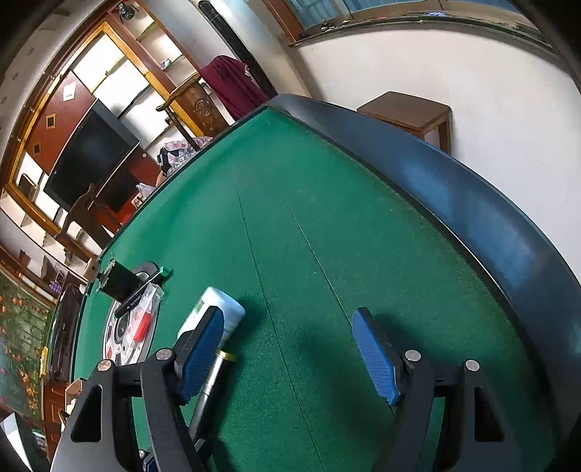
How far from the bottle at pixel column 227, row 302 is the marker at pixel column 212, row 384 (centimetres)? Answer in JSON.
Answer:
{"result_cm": 6.6}
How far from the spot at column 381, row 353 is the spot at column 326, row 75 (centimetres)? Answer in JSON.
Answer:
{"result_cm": 178.4}
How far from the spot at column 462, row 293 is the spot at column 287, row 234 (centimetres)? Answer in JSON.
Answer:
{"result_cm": 15.1}
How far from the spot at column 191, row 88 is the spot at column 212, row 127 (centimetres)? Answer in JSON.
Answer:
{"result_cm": 25.9}
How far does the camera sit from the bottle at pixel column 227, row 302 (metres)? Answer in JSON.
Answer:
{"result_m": 0.156}
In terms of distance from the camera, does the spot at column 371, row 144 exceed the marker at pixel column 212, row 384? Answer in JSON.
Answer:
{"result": true}
